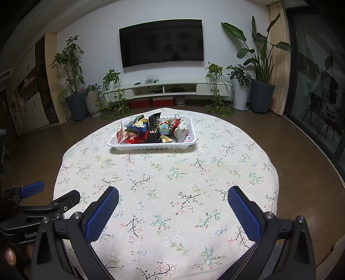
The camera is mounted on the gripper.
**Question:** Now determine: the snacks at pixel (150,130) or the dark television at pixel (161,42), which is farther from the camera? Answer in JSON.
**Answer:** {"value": "dark television"}

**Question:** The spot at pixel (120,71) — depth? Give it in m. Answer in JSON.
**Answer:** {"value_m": 1.8}

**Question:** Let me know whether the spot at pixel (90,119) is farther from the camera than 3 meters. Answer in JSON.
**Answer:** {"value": false}

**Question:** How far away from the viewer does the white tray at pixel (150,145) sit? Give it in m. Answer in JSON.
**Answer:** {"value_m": 0.4}

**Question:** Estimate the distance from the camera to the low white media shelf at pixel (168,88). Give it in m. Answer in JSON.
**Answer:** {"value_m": 2.0}

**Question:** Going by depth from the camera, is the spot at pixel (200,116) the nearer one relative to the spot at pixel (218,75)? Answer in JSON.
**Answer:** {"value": true}

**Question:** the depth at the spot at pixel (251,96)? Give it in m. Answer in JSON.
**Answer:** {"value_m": 1.9}

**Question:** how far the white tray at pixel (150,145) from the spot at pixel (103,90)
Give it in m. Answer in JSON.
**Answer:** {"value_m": 2.1}

